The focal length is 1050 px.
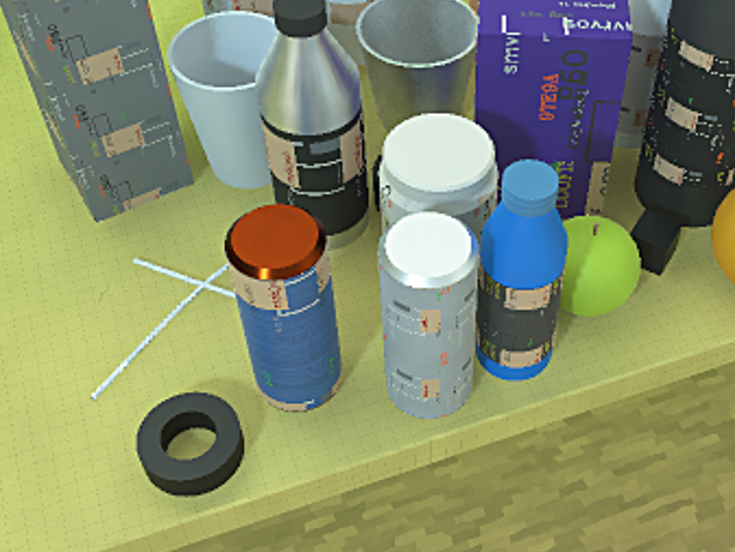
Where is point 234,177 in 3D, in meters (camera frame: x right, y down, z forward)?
(-0.093, -0.070, 0.758)

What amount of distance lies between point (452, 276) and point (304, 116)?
15.7 cm

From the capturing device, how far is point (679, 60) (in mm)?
632

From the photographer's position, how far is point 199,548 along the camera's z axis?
4.199 ft

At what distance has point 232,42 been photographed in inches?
29.35

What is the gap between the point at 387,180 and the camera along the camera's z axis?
61.3 cm

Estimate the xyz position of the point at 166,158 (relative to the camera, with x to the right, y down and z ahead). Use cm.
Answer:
(-13.7, -8.1, 74.2)

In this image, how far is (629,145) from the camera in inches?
30.45

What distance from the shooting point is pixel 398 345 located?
0.584 m

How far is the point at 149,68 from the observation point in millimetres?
684

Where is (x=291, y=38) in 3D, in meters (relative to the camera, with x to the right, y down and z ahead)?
(-0.043, -0.137, 0.611)

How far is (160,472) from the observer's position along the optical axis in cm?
60.2

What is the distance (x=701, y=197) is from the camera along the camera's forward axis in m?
0.699

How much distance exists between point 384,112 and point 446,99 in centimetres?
5.0
